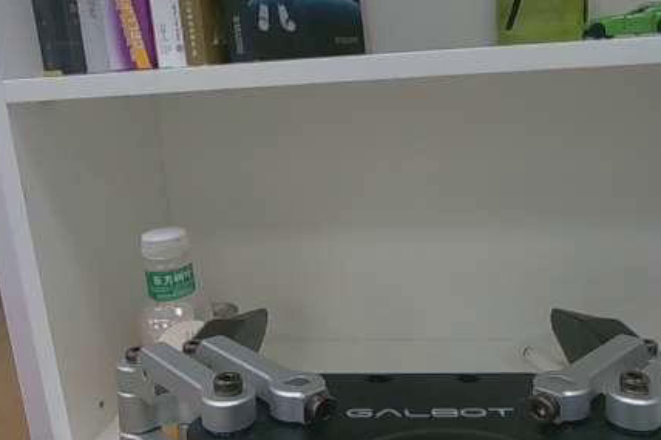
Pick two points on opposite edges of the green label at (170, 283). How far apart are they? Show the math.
True size ~ 4.0 cm
Opposite edges: (146, 288), (193, 280)
Apparent size = sqrt((193 - 146)**2 + (288 - 280)**2) = 48 px
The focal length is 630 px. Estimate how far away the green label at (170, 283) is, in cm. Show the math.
Distance from the camera = focal length * true size / apparent size = 630 * 4.0 / 48 = 52.5 cm
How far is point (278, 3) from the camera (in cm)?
53.7
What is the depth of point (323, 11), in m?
0.597
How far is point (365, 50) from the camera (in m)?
0.671
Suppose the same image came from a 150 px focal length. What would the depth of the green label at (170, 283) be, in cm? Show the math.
Distance from the camera = focal length * true size / apparent size = 150 * 4.0 / 48 = 12.5 cm
